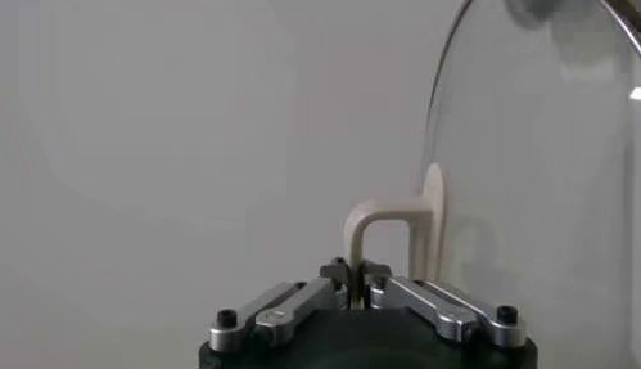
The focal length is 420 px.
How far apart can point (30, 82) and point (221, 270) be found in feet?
1.418

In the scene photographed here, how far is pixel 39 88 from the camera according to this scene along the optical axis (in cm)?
67.8

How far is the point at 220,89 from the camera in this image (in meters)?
0.640

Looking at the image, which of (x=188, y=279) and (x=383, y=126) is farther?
(x=188, y=279)

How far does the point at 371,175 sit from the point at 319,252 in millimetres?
145

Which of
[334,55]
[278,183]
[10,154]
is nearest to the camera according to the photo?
[334,55]

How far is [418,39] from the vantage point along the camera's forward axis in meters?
0.580

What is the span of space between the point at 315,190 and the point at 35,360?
588 millimetres

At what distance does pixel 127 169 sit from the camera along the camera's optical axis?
683 mm

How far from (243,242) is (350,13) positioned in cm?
38.0

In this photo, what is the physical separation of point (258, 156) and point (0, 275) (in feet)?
1.673

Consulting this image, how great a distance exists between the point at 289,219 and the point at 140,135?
27.2cm

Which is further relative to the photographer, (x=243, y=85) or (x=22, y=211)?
(x=22, y=211)

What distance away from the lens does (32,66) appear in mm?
674

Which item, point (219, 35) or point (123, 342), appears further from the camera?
point (123, 342)

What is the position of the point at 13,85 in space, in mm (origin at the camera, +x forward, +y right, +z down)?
(685, -497, -160)

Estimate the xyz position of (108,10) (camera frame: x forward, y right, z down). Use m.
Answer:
(0.646, -0.327, -0.268)

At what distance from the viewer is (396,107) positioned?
1.973 feet

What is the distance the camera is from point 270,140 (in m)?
0.640

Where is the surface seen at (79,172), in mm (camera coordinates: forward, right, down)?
(694, -393, -19)

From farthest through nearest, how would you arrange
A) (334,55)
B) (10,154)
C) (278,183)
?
(10,154) > (278,183) > (334,55)

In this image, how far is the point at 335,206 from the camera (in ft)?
2.101

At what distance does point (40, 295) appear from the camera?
0.739 metres
